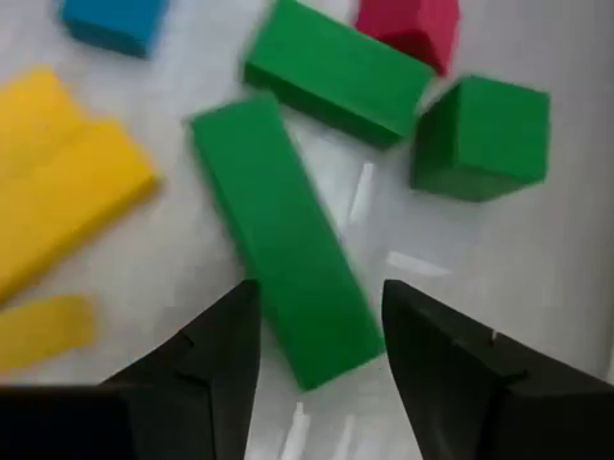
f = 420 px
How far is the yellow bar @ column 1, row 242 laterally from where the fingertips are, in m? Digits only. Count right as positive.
-0.088
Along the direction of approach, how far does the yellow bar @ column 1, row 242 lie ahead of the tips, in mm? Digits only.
11
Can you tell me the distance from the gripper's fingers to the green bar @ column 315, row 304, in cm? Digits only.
1.7
